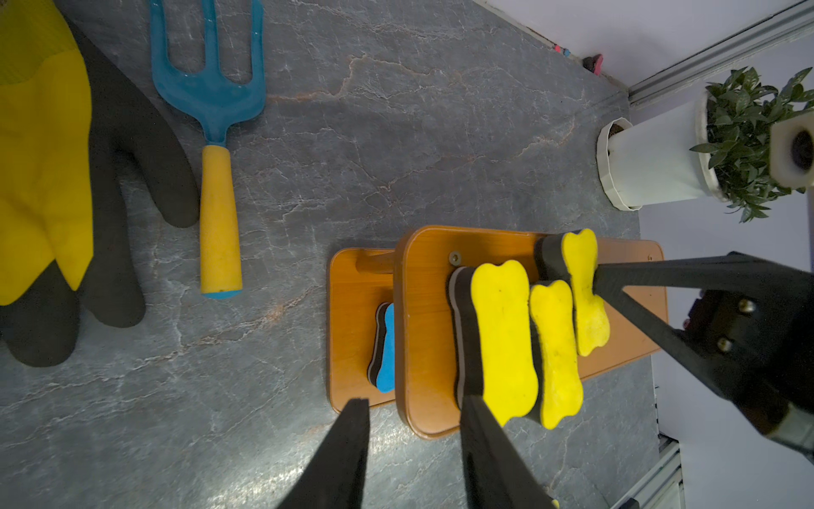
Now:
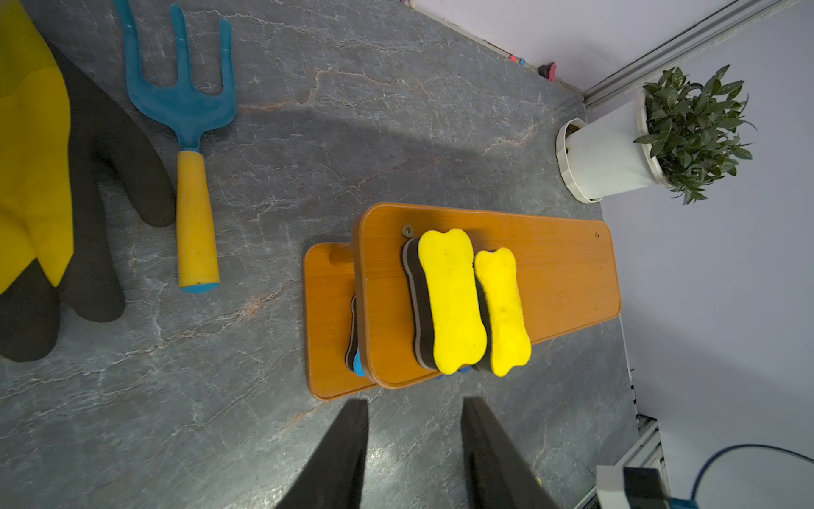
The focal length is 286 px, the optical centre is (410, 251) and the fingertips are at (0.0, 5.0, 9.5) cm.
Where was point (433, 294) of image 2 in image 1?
[485, 338]
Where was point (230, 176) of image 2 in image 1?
[256, 173]
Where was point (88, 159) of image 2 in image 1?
[110, 152]
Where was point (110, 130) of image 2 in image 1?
[132, 121]
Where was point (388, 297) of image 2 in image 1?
[431, 335]
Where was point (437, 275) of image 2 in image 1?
[489, 316]
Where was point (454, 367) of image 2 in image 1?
[502, 422]
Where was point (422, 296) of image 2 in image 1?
[471, 339]
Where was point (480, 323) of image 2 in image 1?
[531, 369]
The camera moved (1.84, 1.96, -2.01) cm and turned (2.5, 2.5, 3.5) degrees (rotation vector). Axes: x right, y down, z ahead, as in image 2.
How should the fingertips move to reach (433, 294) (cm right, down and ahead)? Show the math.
Same point in image 1: (485, 338)
Lens distortion: small
With the camera's turn undone = (485, 338) rotated by (-2.5, -2.5, -3.5) degrees = (478, 346)
Parallax in y = 346 - 294 = 52 px
Pixels from centre = 346 - 251 = 95 px
Depth = (focal length · move down - pixels from centre · move ahead) / parallax = (286 · 1.96 - 95 · (-2.01)) / 52 = (560.56 - (-190.95)) / 52 = 751.51 / 52 = 14.5 cm
Right of the camera ≈ 1.2 cm
Down from the camera ≈ 2.0 cm
From the fingertips = (right, down, depth) - fingertips = (1.2, 2.0, 14.5) - (0.0, 5.0, 9.5) = (1.2, -3.0, 5.0) cm
Would closing now pinch that exact spot? no
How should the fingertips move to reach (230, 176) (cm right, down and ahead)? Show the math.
Same point in image 1: (256, 173)
Lens distortion: small
With the camera's turn undone = (256, 173) rotated by (-2.5, -2.5, -3.5) degrees = (237, 194)
Parallax in y = 194 - 176 = 18 px
Pixels from centre = 194 - 251 = -57 px
Depth = (focal length · move down - pixels from centre · move ahead) / parallax = (286 · 1.96 - (-57) · (-2.01)) / 18 = (560.56 - 114.57) / 18 = 445.99 / 18 = 24.8 cm
Right of the camera ≈ -15.6 cm
Down from the camera ≈ -6.1 cm
From the fingertips = (right, down, depth) - fingertips = (-15.6, -6.1, 24.8) - (0.0, 5.0, 9.5) = (-15.6, -11.1, 15.3) cm
Would closing now pinch that exact spot? no
